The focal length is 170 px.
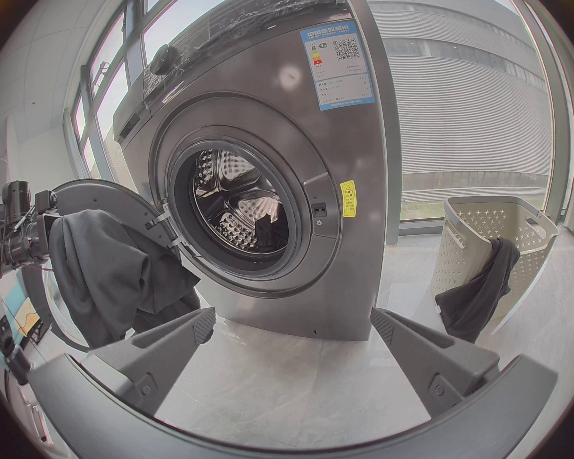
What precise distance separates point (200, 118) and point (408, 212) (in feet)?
3.285

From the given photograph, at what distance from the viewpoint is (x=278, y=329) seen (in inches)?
20.31

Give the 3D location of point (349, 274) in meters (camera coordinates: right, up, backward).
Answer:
(0.116, -0.085, -0.294)

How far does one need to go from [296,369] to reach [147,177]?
67.9 cm

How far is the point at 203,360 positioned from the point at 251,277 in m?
0.448

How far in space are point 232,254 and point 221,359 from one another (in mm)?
414

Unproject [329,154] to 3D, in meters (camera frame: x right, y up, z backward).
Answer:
(0.054, 0.097, -0.197)

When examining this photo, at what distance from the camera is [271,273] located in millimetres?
365

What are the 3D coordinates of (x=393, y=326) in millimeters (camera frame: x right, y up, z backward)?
(55, -51, -70)

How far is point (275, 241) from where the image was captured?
1.581 feet

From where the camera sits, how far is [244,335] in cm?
56.1

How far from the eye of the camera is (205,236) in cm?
43.9

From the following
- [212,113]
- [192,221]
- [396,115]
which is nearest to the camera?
[212,113]

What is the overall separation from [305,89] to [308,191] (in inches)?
5.52

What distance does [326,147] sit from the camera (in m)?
0.194

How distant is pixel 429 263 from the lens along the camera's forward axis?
23.60 inches

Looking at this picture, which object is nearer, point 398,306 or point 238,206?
point 398,306

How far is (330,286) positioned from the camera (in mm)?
325

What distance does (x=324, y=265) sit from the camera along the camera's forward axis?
0.302 meters

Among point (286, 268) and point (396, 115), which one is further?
point (396, 115)

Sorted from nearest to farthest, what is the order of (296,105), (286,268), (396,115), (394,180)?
(296,105) → (286,268) → (396,115) → (394,180)

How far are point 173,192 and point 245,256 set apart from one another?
0.248 m

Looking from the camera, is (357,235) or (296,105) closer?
(296,105)
